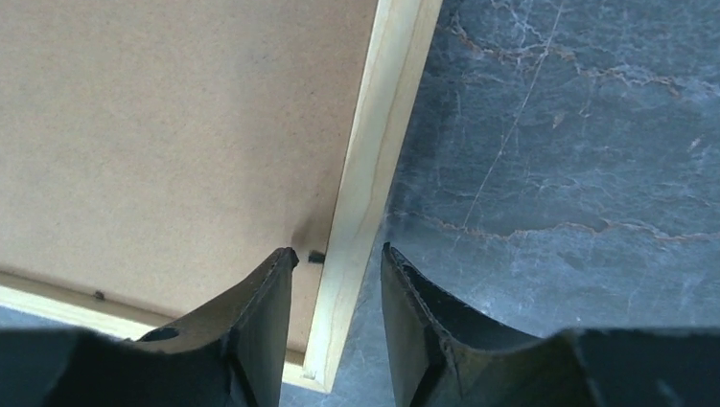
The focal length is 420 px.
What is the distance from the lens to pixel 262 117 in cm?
13.3

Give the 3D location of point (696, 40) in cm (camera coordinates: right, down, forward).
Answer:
(8.8, -4.3, 11.3)

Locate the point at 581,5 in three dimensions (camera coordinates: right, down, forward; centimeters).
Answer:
(5.8, -5.2, 11.1)

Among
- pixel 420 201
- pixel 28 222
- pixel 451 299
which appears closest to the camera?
pixel 451 299

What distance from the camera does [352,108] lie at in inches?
5.07

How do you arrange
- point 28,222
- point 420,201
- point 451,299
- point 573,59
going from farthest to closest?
point 28,222
point 420,201
point 573,59
point 451,299

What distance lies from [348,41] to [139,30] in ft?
0.214

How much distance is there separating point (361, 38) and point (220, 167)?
0.216 ft

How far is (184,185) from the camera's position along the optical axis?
0.496 feet

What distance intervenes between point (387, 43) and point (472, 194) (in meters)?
0.059

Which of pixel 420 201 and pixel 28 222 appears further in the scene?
pixel 28 222

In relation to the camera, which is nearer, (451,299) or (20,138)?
(451,299)

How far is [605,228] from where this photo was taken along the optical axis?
0.144m

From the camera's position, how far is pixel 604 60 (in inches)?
4.62

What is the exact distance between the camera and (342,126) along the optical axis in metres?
0.132

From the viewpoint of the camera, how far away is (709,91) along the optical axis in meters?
0.118

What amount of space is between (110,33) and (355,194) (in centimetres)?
9.2

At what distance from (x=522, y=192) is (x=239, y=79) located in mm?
99

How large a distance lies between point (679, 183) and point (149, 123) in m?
0.174

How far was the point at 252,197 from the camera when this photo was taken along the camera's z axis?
0.149 meters

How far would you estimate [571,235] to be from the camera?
0.147 m

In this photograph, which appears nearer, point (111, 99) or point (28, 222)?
point (111, 99)

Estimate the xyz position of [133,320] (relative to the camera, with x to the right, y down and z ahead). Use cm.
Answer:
(-10.4, 5.4, 18.3)
